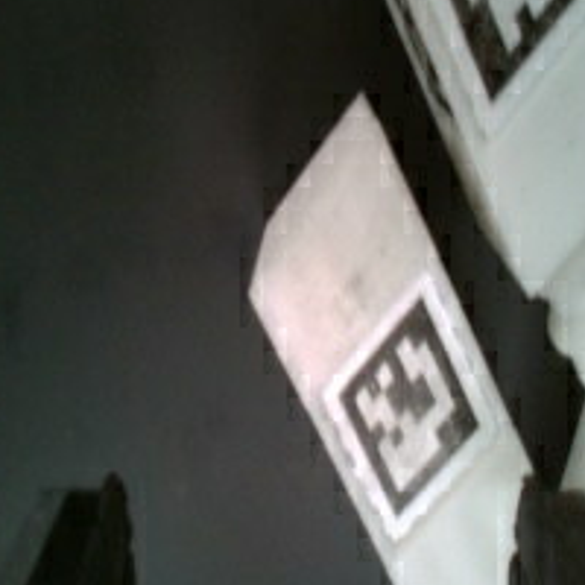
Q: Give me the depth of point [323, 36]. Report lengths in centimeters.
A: approximately 10.9 centimeters
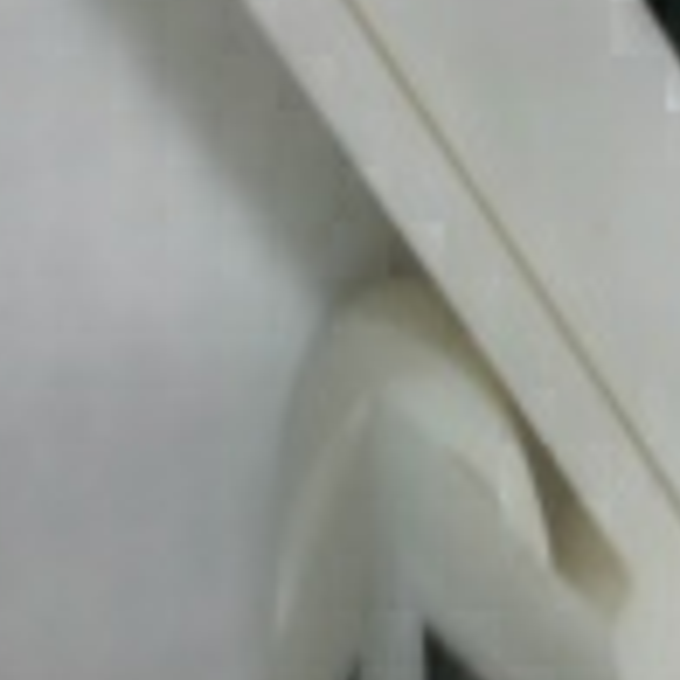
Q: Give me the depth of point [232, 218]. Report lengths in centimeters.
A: approximately 14.9 centimeters
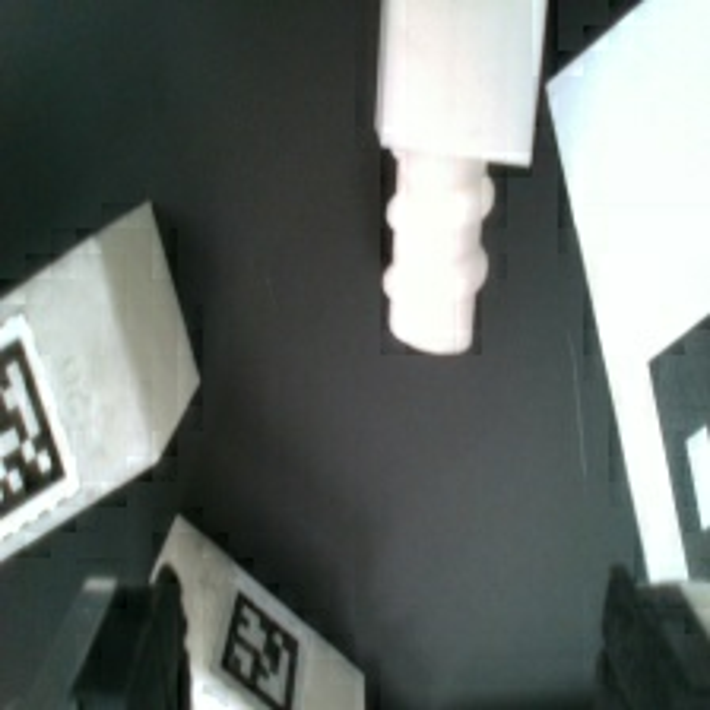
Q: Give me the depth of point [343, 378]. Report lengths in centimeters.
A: approximately 14.2 centimeters
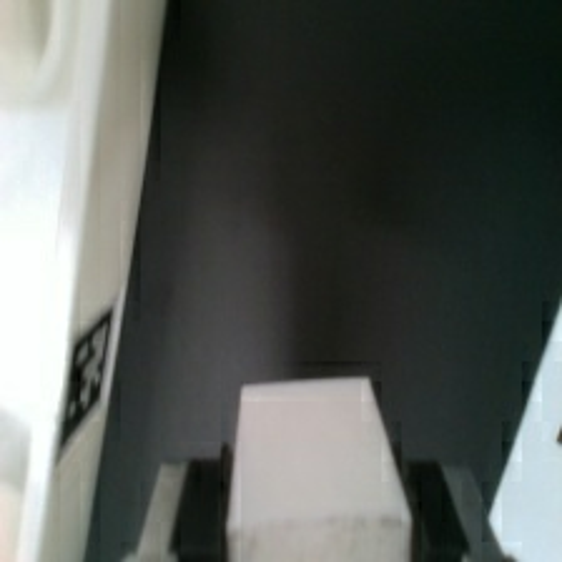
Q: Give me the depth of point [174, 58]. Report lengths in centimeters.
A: approximately 12.0 centimeters
